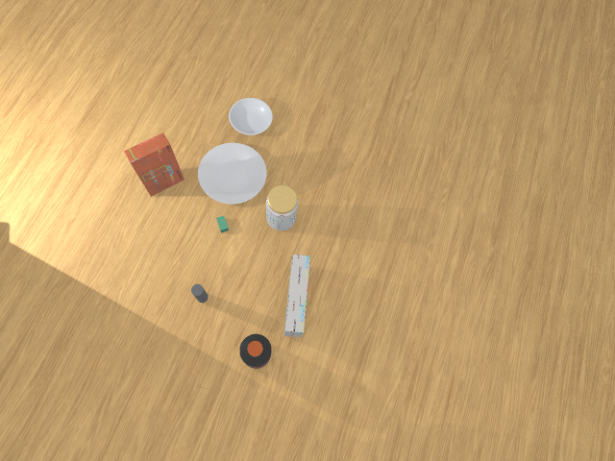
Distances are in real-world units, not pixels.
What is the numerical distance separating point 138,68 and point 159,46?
93 millimetres

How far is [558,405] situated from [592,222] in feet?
1.613

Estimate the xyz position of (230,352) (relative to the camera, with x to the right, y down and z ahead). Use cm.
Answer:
(-17.4, 27.6, 100.5)

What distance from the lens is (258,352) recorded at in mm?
881

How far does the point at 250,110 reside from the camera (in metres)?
1.215

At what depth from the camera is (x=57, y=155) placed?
3.709ft

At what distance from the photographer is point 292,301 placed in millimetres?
966

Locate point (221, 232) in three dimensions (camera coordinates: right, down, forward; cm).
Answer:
(-21.1, 0.6, 109.7)

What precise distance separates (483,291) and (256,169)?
2.127 ft

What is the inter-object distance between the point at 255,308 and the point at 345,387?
271mm

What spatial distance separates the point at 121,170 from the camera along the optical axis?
1.131m

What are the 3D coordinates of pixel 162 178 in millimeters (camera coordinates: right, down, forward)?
(-347, -126, 1071)

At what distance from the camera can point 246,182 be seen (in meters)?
1.143

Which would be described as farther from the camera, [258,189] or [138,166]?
[258,189]

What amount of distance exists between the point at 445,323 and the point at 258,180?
1.895ft

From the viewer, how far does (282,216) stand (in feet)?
3.327

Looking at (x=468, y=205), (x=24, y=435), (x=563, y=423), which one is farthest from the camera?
(x=468, y=205)

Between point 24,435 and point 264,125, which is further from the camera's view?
point 264,125

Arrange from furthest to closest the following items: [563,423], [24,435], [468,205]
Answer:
[468,205] > [563,423] > [24,435]

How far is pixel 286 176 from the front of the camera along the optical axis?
1.164 m

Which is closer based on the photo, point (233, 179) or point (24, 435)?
point (24, 435)

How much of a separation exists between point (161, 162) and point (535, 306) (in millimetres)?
960

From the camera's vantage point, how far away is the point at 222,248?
1.085 metres
